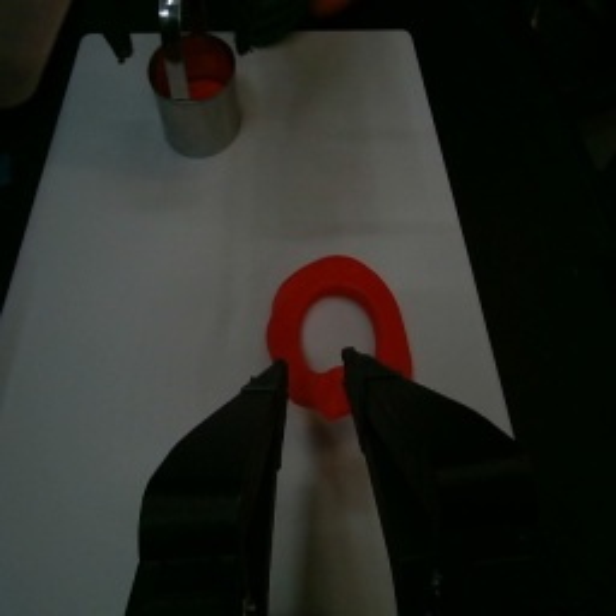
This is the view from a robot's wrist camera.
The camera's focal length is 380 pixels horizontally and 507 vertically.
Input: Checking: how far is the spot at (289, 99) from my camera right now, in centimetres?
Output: Approx. 24.9 cm.
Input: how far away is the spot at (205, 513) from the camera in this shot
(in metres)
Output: Approx. 0.070 m.
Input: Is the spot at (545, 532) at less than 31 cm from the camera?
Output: Yes.
